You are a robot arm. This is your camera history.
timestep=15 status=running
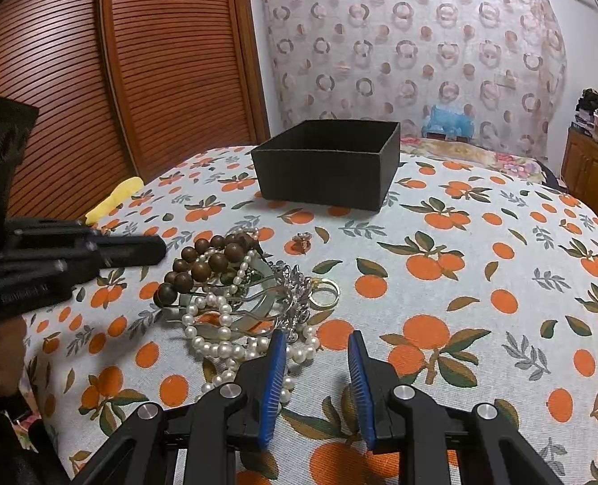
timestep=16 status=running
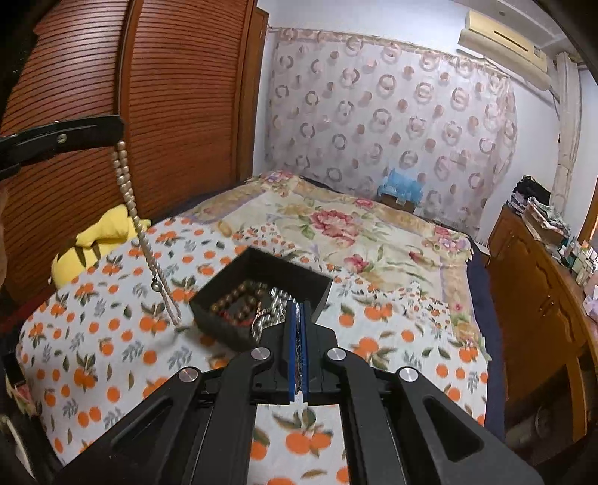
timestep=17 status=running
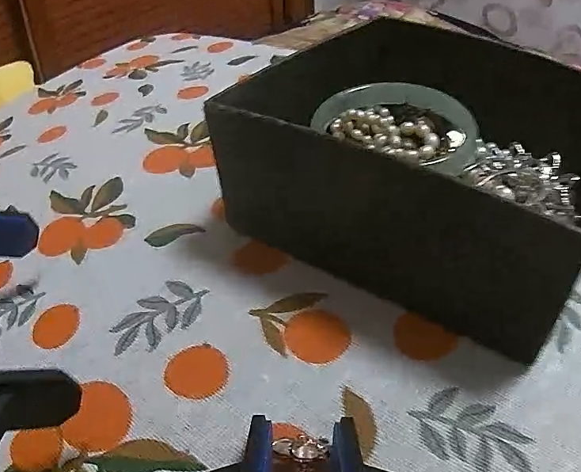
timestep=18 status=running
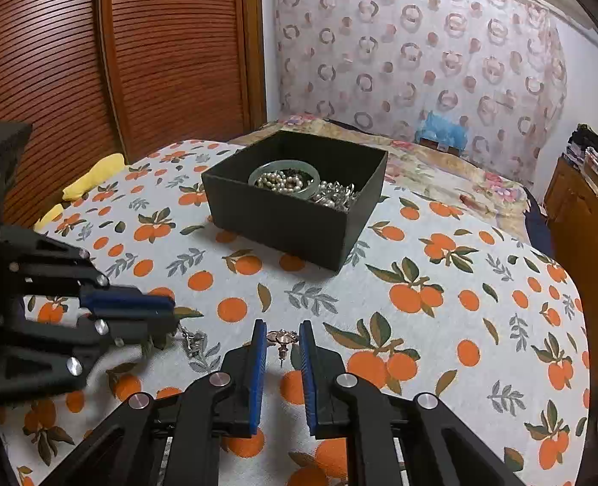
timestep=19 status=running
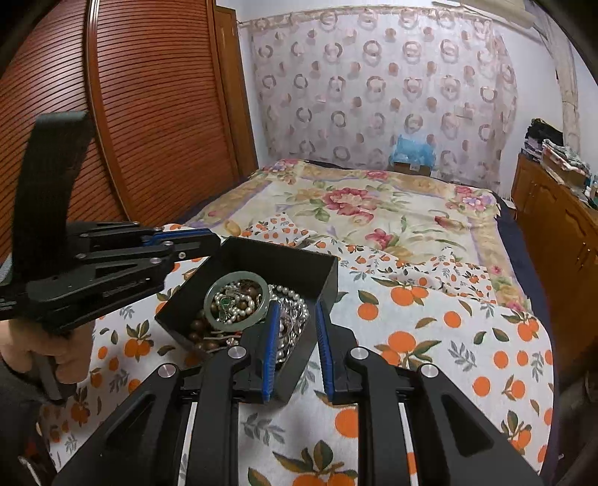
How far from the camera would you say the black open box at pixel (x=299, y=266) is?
9.0 inches
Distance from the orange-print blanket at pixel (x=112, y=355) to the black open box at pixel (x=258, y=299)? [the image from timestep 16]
8.9 inches
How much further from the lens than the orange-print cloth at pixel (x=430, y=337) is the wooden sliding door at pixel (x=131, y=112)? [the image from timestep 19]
16.5 inches
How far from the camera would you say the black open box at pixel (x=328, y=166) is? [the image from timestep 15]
9.4 inches
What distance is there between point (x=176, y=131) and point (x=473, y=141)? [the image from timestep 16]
82.0 inches
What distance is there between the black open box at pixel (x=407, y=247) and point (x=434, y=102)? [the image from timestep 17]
4.1 inches
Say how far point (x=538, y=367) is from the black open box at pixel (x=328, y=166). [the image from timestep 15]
8.8 inches
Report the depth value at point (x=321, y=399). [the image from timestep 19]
6.3 inches
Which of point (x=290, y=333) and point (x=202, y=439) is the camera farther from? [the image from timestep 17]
point (x=290, y=333)
